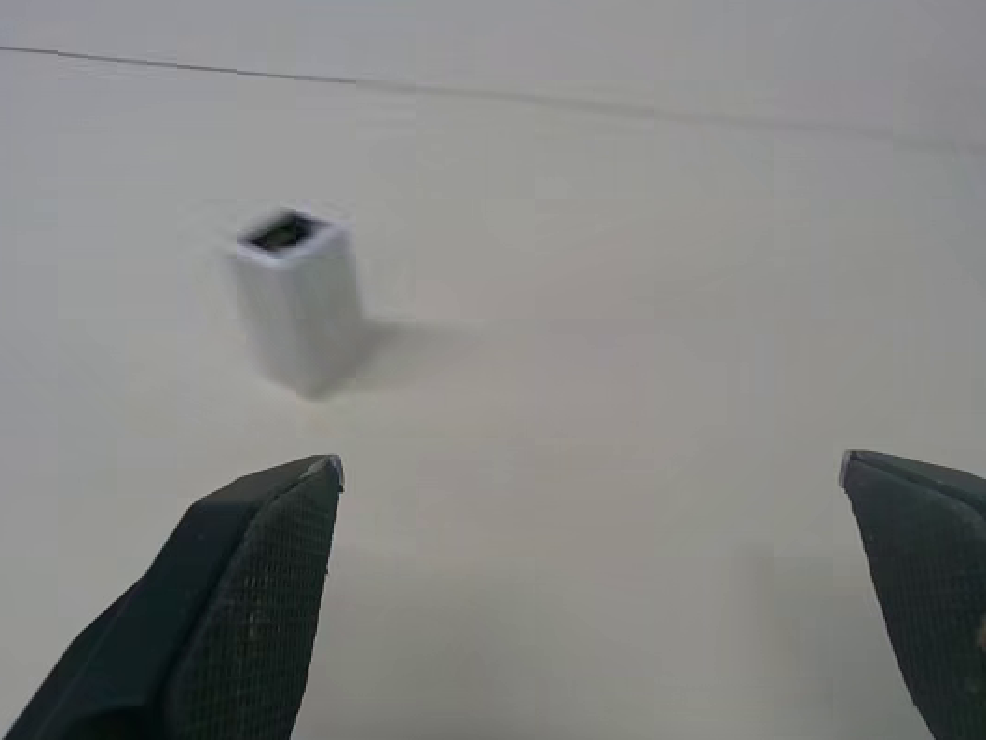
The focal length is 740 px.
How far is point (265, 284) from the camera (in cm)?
13.9
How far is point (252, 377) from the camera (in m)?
0.154
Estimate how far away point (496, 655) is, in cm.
9.0
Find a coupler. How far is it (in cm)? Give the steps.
Position in the image: (299, 295)
Edges: (277, 213), (328, 394)
Size in pixels = √((328 − 277)² + (394 − 213)²) = 188 px
Real size ≈ 3.7 cm
Depth = focal length × real size ÷ size in pixels = 740 × 3.7 ÷ 188 = 14.6 cm
